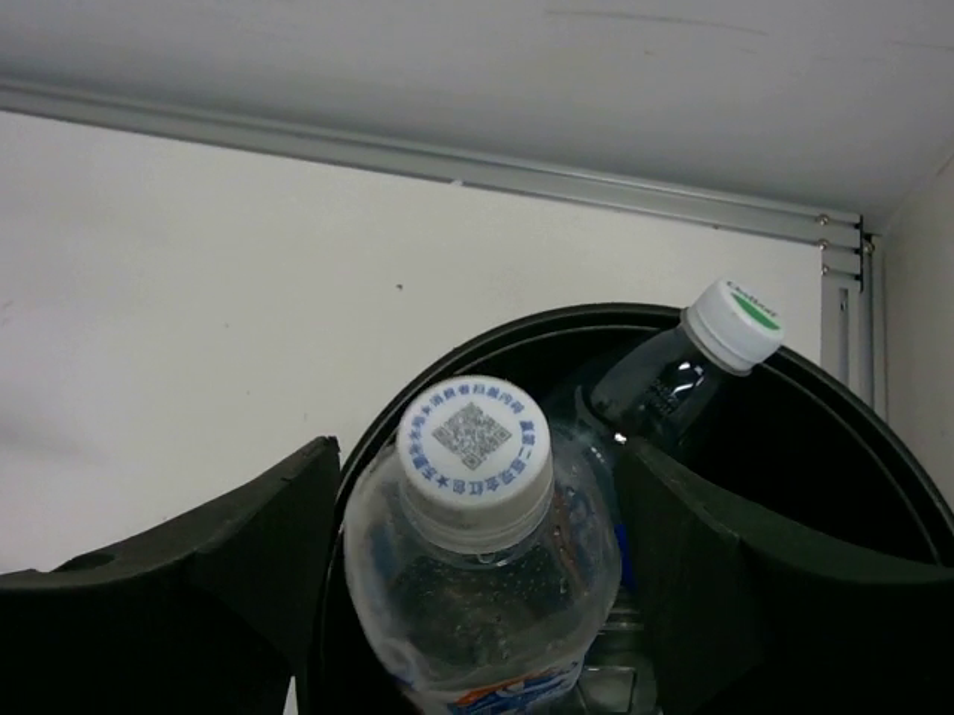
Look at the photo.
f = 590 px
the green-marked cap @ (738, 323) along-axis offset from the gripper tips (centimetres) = 6
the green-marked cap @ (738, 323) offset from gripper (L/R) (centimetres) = 9 to the right
